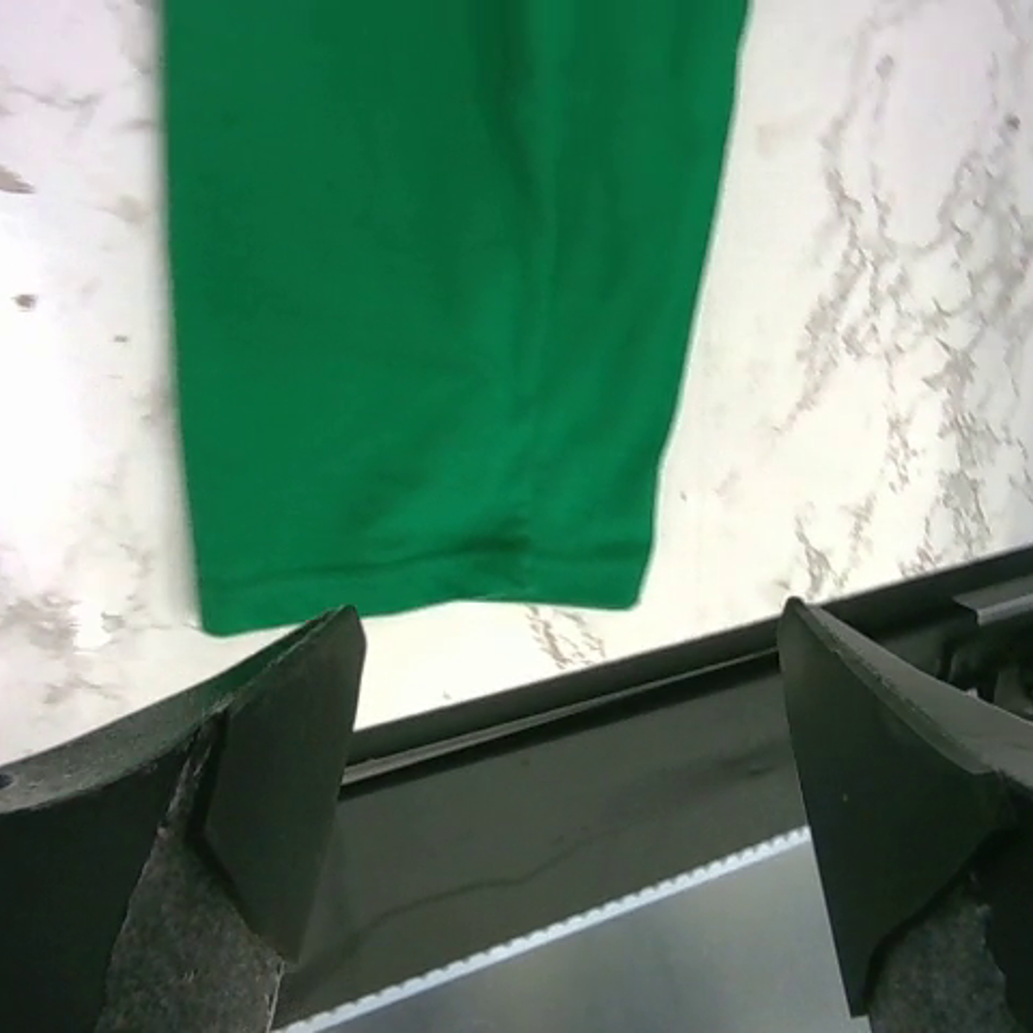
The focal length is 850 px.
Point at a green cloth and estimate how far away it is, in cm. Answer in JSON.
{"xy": [442, 203], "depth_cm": 28.6}
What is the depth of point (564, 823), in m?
0.415
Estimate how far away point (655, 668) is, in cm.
41.0
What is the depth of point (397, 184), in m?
0.278
